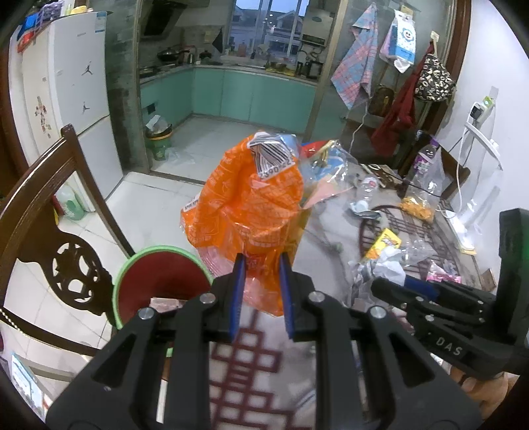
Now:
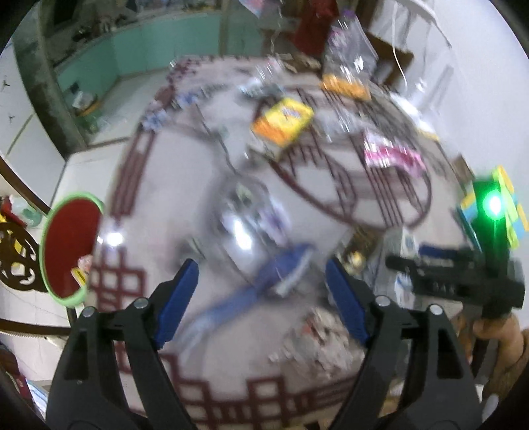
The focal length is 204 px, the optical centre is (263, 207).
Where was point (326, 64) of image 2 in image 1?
[409, 187]
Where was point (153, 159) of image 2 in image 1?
hidden
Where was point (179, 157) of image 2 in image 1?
[309, 264]
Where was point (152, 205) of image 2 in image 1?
hidden
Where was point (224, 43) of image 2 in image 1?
[313, 123]
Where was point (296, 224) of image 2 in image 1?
hidden
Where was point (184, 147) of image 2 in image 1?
[312, 256]
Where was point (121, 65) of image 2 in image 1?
[196, 101]
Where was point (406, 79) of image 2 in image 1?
[461, 194]
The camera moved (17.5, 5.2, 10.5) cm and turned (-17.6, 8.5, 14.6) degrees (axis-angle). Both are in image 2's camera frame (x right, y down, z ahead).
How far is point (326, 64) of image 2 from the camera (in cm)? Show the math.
Same point in image 1: (409, 187)
Lens distortion: too large to triangulate
Depth: about 44.0 cm
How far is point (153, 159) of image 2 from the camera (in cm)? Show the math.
Same point in image 1: hidden, so can't triangulate
Depth: about 28.9 cm
